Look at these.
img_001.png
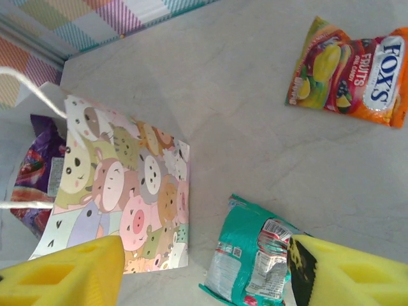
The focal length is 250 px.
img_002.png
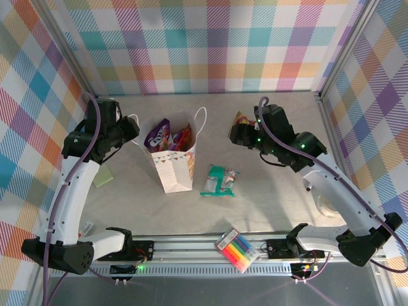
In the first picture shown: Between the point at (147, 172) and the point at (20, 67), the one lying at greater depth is the point at (20, 67).
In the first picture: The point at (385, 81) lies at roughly 12.5 inches from the camera.
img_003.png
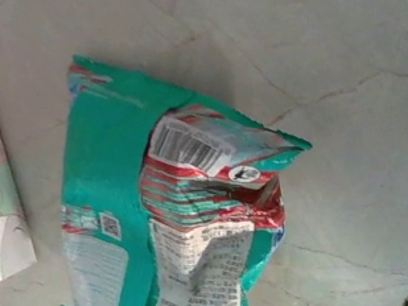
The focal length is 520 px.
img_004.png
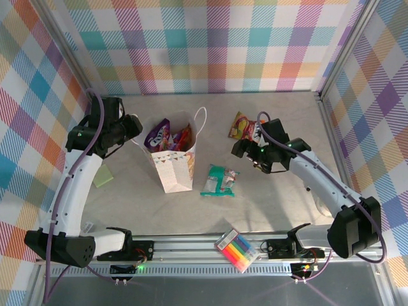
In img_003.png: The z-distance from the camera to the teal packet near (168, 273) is 9.0 inches.
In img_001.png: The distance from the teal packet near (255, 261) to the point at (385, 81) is 11.3 inches.
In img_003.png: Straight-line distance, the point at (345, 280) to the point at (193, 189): 3.3 inches.
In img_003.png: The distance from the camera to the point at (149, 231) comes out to 8.8 inches.
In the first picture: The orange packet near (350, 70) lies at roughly 12.9 inches from the camera.
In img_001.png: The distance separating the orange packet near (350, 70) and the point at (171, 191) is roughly 11.6 inches.
